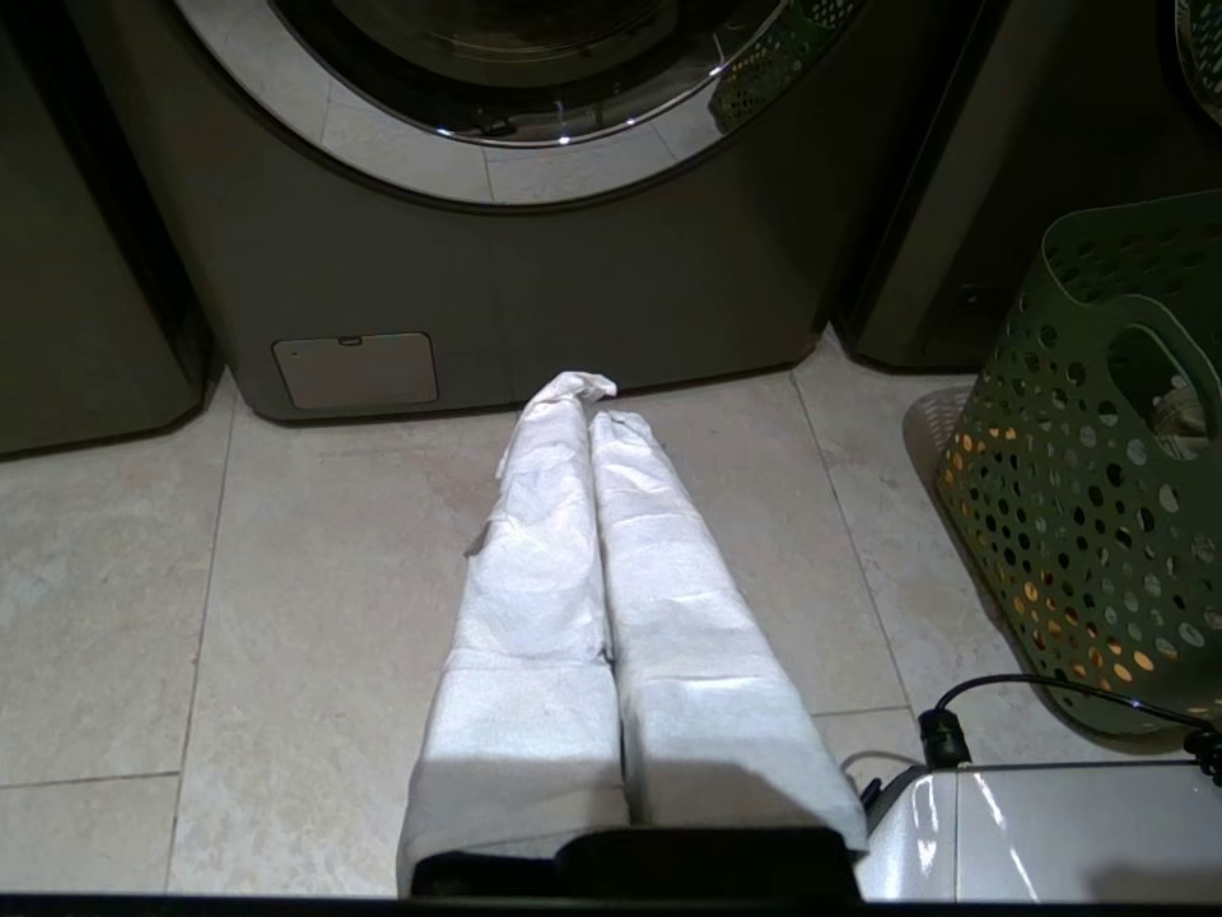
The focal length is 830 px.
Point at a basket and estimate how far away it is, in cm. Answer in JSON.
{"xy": [1156, 609], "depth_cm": 58.8}
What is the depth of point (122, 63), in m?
0.603
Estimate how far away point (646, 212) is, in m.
0.753
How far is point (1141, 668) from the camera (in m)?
0.617
